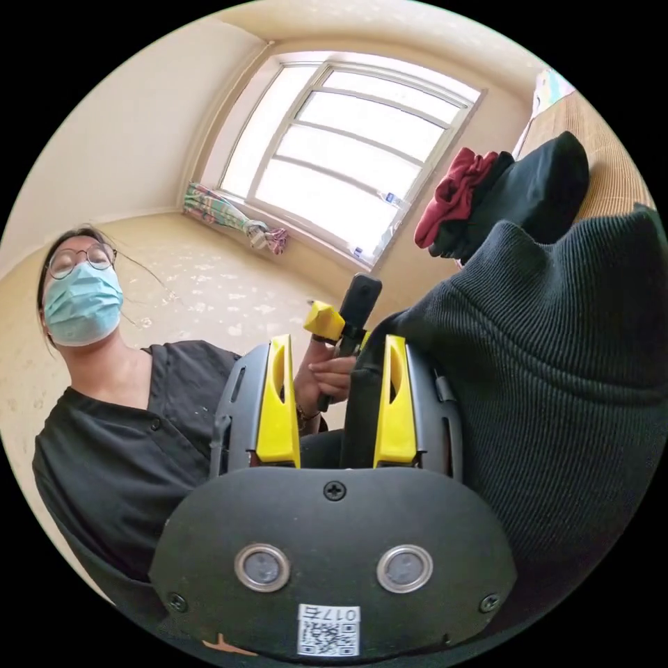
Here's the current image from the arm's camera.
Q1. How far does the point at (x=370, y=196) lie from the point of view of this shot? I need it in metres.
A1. 1.2 m.

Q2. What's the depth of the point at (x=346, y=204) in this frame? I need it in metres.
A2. 1.3 m.

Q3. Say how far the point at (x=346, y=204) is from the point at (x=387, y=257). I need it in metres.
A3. 0.5 m.

